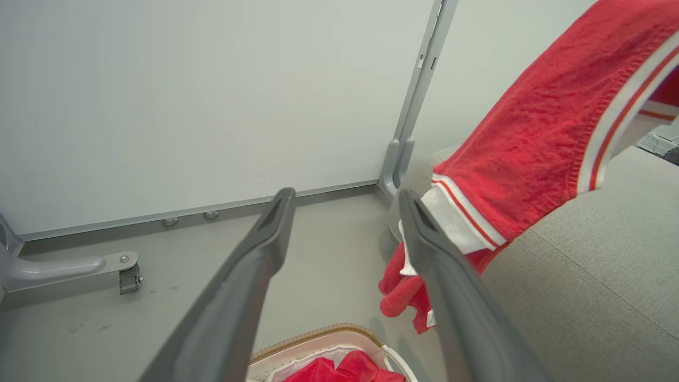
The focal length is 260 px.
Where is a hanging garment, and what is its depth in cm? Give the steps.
Location: (540, 148)
Edges: (521, 75), (605, 166)
Span in the image = sqrt((605 - 521)^2 + (166 - 75)^2) = 124 px
Physical span: about 9.4 cm
Depth = focal length * physical span / span in the image = 260 * 9.4 / 124 = 19.7 cm
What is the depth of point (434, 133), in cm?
91.9
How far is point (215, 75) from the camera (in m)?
0.50
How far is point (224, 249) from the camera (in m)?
0.65
